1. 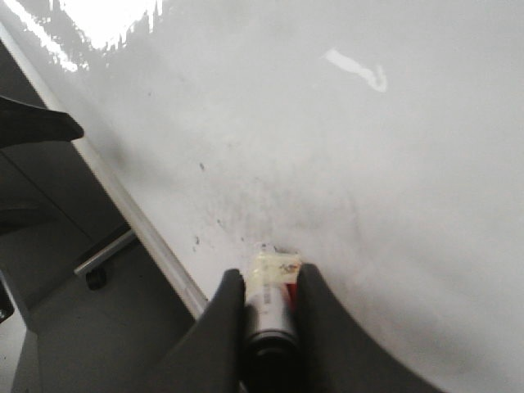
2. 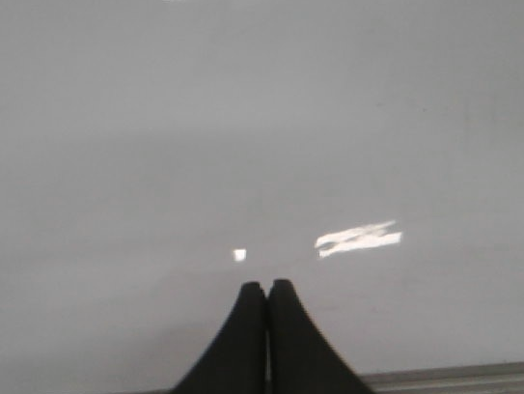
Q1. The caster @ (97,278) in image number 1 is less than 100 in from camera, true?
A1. Yes.

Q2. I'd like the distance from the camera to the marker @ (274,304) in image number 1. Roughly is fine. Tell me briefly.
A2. I'd say 4 in.

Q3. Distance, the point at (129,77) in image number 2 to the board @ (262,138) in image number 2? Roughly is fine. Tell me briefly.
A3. Estimated: 2 in.

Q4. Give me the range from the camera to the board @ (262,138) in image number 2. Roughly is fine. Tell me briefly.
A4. The depth is 6 in.

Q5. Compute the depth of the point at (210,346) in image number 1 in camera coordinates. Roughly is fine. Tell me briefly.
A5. Looks like 3 in.

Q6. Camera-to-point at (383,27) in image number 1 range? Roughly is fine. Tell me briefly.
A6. Roughly 8 in.

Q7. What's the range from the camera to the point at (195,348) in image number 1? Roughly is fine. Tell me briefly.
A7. Estimated at 3 in.

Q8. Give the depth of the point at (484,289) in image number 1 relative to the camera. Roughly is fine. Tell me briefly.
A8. I'd say 7 in.

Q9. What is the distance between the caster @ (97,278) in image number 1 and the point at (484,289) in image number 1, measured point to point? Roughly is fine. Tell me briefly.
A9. About 53 in.

